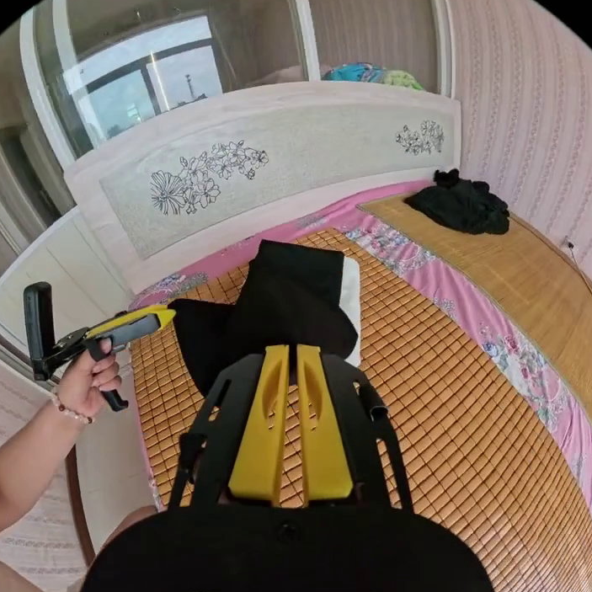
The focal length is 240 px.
[request] Determine the distance from the point at (402, 416) to the point at (434, 488). Use mm.
[reply] 130 mm
[request] What's the range from the camera to the point at (434, 488)? Use mm.
[reply] 242 mm
[request] Check which of the point at (402, 416) and the point at (178, 386) is farther from the camera.
[reply] the point at (178, 386)
[request] Estimate the camera's range to the point at (415, 343). Use mm.
[reply] 428 mm
